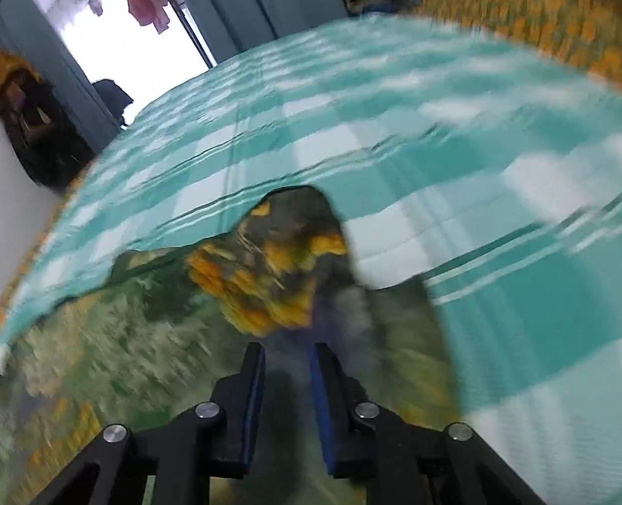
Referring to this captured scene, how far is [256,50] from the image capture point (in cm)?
124.7

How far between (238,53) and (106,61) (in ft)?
4.365

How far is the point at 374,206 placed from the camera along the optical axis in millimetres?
247

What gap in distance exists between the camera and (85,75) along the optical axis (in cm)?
165.0

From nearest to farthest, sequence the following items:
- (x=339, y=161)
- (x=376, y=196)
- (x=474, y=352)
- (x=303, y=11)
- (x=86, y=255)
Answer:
(x=474, y=352), (x=376, y=196), (x=339, y=161), (x=86, y=255), (x=303, y=11)

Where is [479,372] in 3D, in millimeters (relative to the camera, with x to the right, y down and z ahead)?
(84, 57, 126)

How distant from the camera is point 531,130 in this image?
24.6 centimetres

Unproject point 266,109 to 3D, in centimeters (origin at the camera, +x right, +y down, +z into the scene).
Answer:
(-7.7, -26.4, 52.0)

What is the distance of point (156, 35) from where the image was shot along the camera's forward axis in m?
1.855

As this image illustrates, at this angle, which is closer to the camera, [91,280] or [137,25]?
[91,280]

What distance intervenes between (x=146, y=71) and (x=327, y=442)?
3027mm

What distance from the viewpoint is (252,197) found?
12.50 inches

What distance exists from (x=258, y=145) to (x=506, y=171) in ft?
1.047

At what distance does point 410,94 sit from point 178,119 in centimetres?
63.8

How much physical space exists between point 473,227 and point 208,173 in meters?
0.341

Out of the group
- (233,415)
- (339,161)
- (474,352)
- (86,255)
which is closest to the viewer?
(233,415)

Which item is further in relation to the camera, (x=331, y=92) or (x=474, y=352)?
(x=331, y=92)

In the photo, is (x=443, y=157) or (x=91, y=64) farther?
(x=91, y=64)

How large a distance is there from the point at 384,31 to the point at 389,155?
82.9 cm

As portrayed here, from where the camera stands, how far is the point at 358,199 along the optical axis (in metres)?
0.260

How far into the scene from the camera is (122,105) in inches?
85.57

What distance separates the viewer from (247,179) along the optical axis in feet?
1.149

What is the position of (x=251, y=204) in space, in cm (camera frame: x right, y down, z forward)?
(-6.1, -5.0, 31.0)
